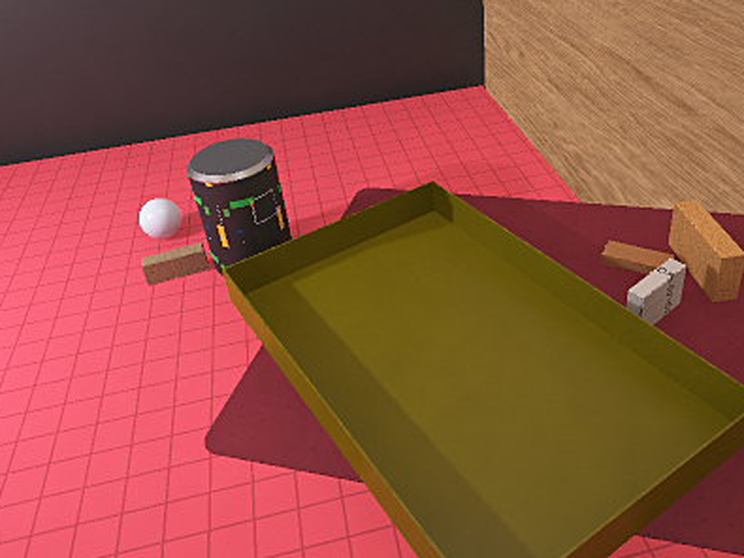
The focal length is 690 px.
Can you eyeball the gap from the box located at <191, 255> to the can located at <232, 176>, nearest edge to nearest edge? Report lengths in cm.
0.6
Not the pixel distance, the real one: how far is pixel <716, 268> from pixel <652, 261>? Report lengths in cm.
5.7
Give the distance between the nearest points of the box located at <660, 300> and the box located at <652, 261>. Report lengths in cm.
2.1
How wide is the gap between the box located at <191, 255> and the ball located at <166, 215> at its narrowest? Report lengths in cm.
4.6
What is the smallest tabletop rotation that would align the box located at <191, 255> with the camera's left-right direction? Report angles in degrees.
17
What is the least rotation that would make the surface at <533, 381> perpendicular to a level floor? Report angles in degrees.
90
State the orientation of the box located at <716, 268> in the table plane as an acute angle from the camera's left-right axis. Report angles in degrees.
86
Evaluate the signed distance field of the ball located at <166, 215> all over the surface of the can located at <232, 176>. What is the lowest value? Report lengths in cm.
5.6
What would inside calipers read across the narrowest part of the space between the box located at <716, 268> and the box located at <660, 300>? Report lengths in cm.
2.5
